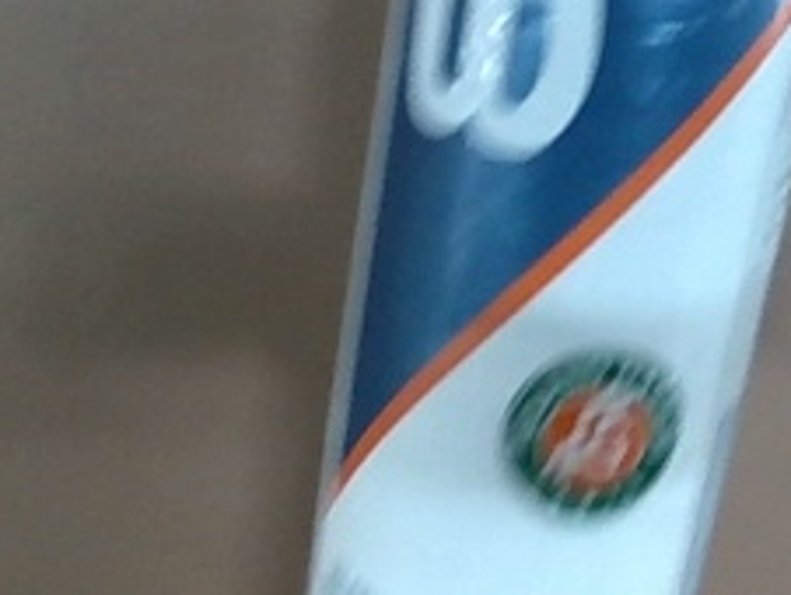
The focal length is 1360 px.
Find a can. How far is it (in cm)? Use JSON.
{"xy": [561, 463], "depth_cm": 22.2}
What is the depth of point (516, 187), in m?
0.211
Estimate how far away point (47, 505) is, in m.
0.303
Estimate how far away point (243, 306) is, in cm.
29.1
